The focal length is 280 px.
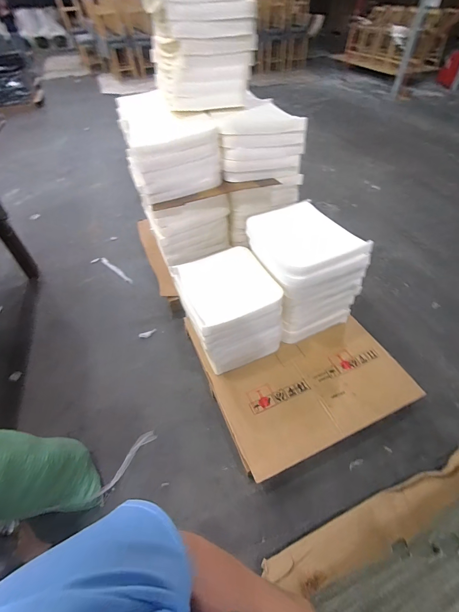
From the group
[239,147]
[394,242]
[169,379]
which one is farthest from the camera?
[394,242]

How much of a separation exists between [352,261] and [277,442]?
0.897 metres

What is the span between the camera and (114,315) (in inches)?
75.92

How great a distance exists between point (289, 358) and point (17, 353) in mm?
1631

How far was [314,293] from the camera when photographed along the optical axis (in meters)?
1.368

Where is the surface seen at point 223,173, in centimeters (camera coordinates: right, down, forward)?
(-3.1, -69.4, 148.0)

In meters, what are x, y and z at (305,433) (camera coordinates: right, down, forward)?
(0.353, 0.591, 1.312)

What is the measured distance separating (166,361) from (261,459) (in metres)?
0.773

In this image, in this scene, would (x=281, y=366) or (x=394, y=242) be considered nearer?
(x=281, y=366)

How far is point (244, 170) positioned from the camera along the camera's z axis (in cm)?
148.8

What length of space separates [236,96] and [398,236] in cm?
176.2

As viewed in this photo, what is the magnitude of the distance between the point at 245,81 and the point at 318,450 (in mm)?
1860

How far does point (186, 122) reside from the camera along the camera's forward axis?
1.384 meters

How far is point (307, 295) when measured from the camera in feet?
4.488

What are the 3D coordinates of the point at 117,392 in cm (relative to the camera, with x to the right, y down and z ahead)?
(-64.9, 50.0, 163.8)

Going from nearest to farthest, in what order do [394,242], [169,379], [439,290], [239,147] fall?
[239,147]
[169,379]
[439,290]
[394,242]

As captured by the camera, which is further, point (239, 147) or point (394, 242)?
point (394, 242)

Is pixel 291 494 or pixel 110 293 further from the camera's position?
pixel 110 293

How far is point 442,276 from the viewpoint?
6.602ft

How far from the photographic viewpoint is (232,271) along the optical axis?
4.747 feet

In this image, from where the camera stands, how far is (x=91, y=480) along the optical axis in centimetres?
123.1

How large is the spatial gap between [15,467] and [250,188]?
61.66 inches

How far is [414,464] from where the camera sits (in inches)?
50.94
